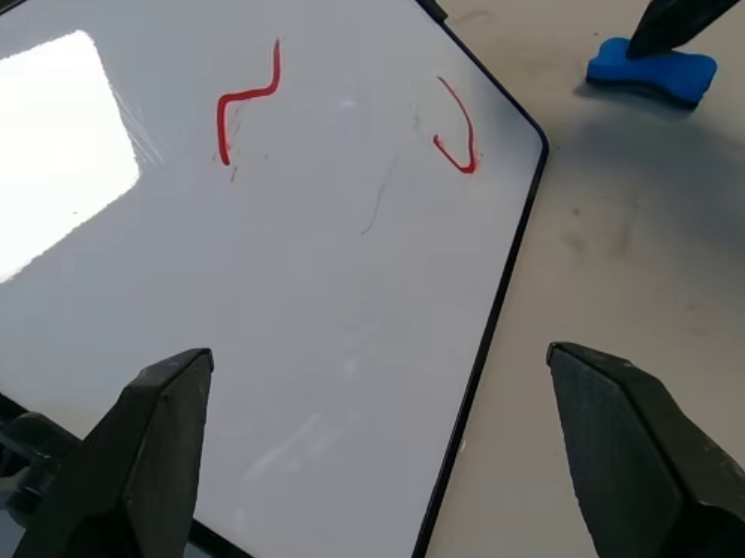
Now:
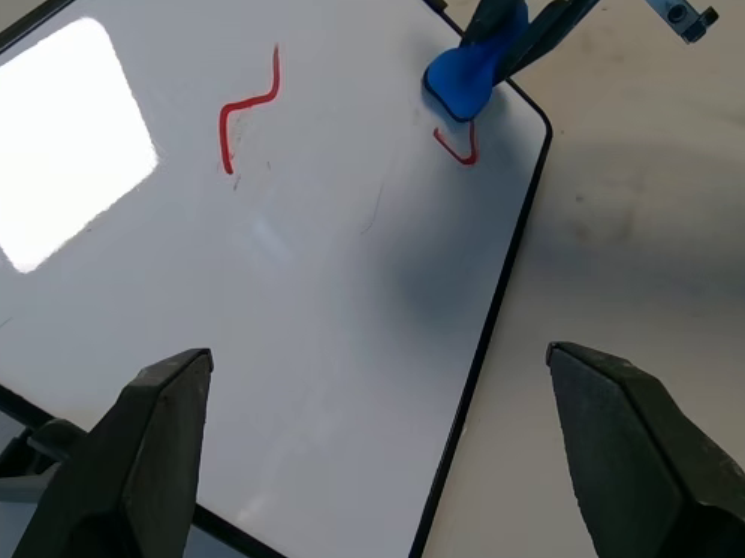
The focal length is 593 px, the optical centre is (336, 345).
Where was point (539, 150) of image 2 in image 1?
[535, 163]
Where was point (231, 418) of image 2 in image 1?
[223, 419]
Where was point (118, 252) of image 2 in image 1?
[107, 238]
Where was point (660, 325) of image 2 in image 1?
[661, 338]
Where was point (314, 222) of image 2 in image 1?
[313, 220]
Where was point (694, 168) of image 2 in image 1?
[689, 185]
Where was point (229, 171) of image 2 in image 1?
[226, 162]
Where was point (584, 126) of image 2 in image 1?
[578, 142]
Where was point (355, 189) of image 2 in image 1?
[354, 189]
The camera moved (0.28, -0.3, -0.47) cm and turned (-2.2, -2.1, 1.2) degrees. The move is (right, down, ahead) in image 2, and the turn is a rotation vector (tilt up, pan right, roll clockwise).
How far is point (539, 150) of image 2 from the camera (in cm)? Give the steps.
In image 1: (535, 163)
Lens distortion: small
Corrected for the turn = (535, 163) rotated by (2.2, 2.1, -1.2) degrees = (558, 131)
Parallax in x = 558 - 539 = 19 px
Pixels from centre = 558 - 336 = 222 px
Depth = (focal length * move right - pixels from centre * move ahead) / parallax = (593 * 0.28 - 222 * (-0.47)) / 19 = (166.04 - (-104.34)) / 19 = 270.38 / 19 = 14.2 cm
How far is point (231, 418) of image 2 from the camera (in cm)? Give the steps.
In image 1: (223, 419)
Lens distortion: small
Corrected for the turn = (223, 419) rotated by (2.2, 2.1, -1.2) degrees = (247, 398)
Parallax in y = 398 - 418 = -20 px
Pixels from centre = 398 - 345 = 53 px
Depth = (focal length * move down - pixels from centre * move ahead) / parallax = (593 * (-0.3) - 53 * (-0.47)) / (-20) = (-177.9 - (-24.91)) / (-20) = -152.99 / (-20) = 7.6 cm
